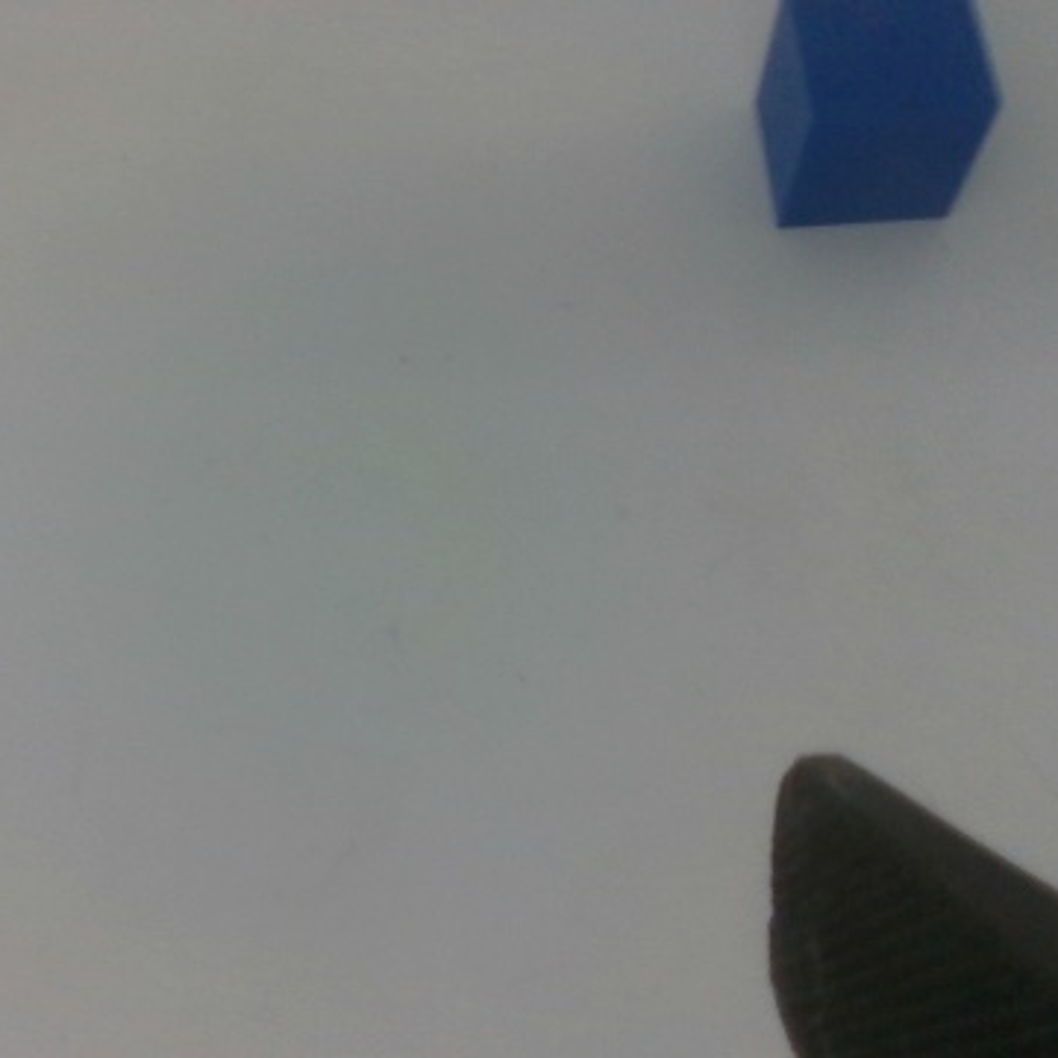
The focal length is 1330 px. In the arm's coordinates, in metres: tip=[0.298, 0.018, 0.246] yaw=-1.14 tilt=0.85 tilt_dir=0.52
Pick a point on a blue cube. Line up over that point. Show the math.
Blue cube: pixel (877, 110)
Going straight down, the gripper lands: below the image
Offset right in the image: about 0.128 m
Offset up in the image: about 0.230 m
Image right, in the arm's axes = (cos(yaw), sin(yaw)) = (cos(-1.14), sin(-1.14)) = (0.418, -0.909)
Image up, in the arm's axes = (-sin(yaw), cos(yaw)) = (0.909, 0.418)
Move = offset right * image right + offset up * image up = 0.128 * (0.418, -0.909) + 0.230 * (0.909, 0.418) = (0.263, -0.020) m
New position = tip + move = (0.298, 0.018) + (0.263, -0.020) = (0.561, -0.002) m
Distance to move = sqrt(0.263^2 + (-0.020)^2) = 0.264 m
Lined up before the move (within 0.02 m)? 0.264 >= 0.02, so no
